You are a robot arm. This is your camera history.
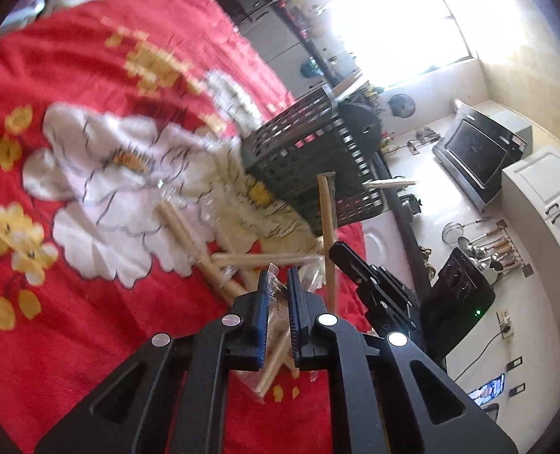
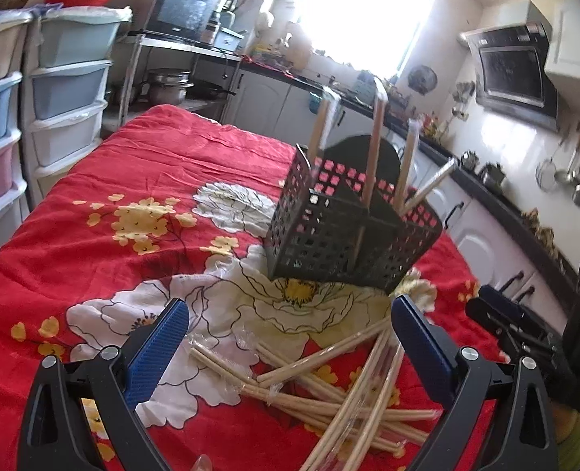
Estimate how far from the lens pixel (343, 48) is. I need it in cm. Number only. 187.5
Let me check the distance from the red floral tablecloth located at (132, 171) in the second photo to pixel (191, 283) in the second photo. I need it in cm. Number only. 20.7
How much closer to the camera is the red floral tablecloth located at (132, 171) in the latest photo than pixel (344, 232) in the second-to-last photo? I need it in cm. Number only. 19.5
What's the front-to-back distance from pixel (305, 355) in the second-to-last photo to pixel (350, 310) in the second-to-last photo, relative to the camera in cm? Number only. 31.6
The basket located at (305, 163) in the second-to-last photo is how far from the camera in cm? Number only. 23.0
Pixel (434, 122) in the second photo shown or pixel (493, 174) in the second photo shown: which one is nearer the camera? pixel (493, 174) in the second photo shown
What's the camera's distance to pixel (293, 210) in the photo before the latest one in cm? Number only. 27.7
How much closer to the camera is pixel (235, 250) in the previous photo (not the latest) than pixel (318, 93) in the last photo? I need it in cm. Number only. 142.7
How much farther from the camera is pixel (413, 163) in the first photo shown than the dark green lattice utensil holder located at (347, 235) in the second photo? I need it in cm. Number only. 154.7
